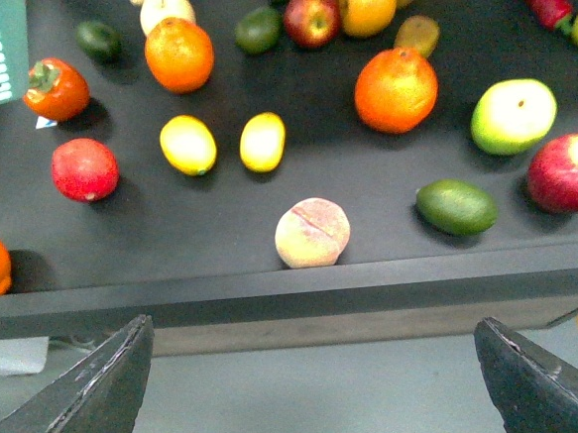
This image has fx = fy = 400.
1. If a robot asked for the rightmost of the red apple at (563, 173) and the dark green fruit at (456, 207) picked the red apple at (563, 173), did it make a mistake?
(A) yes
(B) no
(B) no
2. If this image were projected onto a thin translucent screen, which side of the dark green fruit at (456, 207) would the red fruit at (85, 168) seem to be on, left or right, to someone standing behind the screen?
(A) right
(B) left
(A) right
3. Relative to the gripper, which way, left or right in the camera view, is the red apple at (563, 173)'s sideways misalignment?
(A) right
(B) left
(A) right
